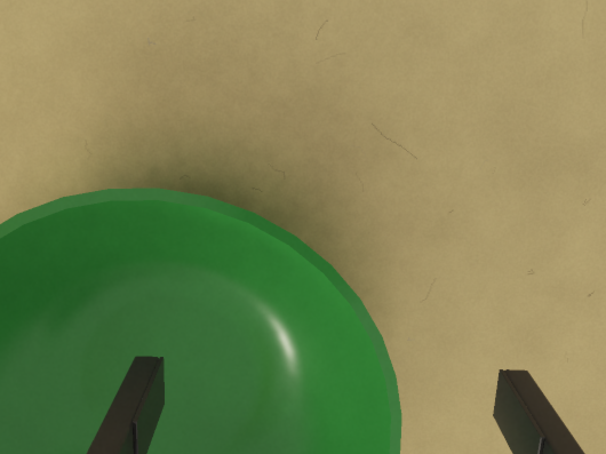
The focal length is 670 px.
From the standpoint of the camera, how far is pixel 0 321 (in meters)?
0.192

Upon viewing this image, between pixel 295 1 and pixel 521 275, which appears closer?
pixel 295 1

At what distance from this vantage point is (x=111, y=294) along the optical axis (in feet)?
0.676

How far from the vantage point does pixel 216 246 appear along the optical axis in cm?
19.3

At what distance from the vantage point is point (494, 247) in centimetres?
21.5

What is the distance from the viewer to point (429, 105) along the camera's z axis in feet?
0.668

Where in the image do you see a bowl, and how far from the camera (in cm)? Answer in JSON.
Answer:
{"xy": [118, 295], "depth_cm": 20.6}

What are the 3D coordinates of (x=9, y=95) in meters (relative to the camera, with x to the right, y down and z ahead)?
(-0.087, -0.039, 0.195)

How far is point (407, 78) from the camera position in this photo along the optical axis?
201 mm

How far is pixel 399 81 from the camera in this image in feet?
0.661

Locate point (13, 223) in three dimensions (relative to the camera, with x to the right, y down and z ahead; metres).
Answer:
(-0.071, -0.001, 0.162)

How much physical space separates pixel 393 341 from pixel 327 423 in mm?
35

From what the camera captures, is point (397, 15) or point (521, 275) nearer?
point (397, 15)

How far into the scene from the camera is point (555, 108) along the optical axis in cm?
20.6

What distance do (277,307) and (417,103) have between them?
0.075 metres

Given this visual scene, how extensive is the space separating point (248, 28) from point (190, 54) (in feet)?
0.061

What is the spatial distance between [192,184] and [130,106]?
29mm
